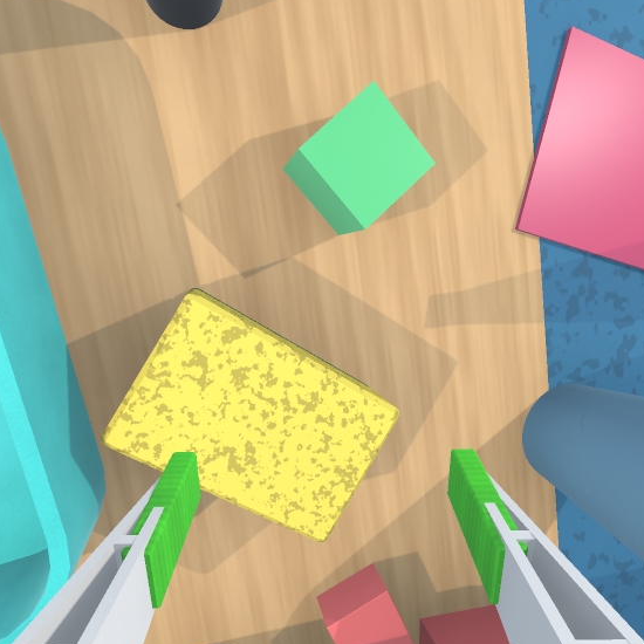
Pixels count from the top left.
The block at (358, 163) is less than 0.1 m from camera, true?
no

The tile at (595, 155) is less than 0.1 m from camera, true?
no

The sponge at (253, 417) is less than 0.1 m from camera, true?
no

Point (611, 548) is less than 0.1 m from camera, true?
no

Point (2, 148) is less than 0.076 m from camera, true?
no

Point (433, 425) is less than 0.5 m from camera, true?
yes

